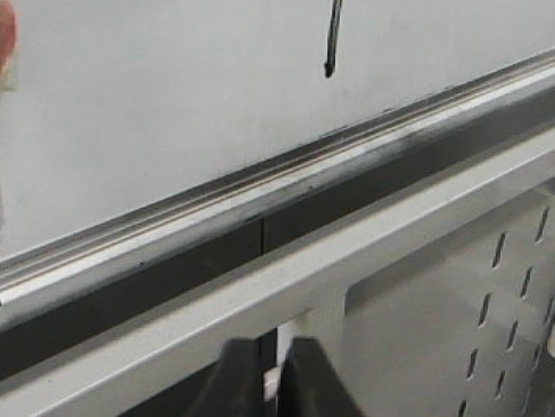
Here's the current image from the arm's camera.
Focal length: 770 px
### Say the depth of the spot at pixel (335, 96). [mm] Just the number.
261

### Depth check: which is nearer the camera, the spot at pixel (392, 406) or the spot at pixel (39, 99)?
spot at pixel (39, 99)

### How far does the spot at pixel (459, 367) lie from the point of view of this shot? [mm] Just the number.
457

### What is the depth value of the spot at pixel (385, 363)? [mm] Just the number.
394

